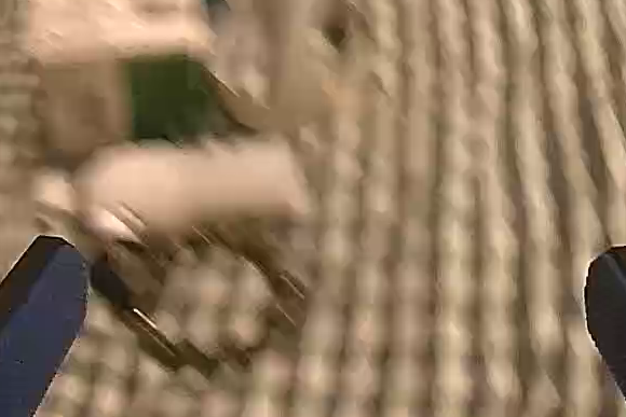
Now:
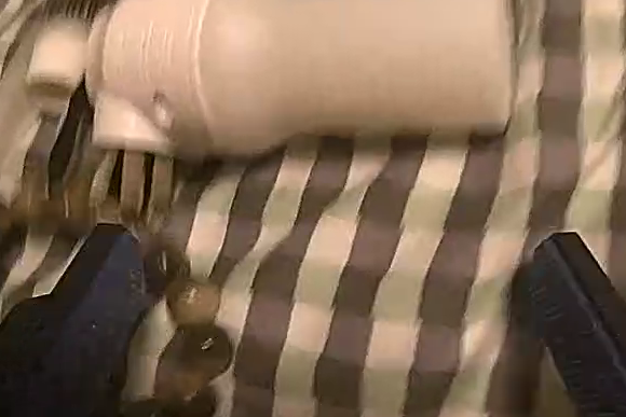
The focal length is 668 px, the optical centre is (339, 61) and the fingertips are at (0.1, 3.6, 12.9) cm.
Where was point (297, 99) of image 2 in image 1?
[194, 210]
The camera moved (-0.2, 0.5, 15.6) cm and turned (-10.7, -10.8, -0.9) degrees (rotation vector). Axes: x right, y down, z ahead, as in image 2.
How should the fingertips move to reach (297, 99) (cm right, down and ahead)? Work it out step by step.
Same point in image 1: (194, 210)
Lens distortion: too large to triangulate
Depth: about 14.2 cm
Right of the camera = (x - centre x) * depth / focal length = (297 - 339) * 14.2 / 668 = -0.9 cm
Down from the camera = (y - centre y) * depth / focal length = (99 - 61) * 14.2 / 668 = 0.8 cm
Offset = (right, down, depth) - fingertips = (-0.9, 0.8, 14.2) - (0.1, 3.6, 12.9) = (-1.0, -2.8, 1.3) cm
Would the fingertips close on that exact spot? no
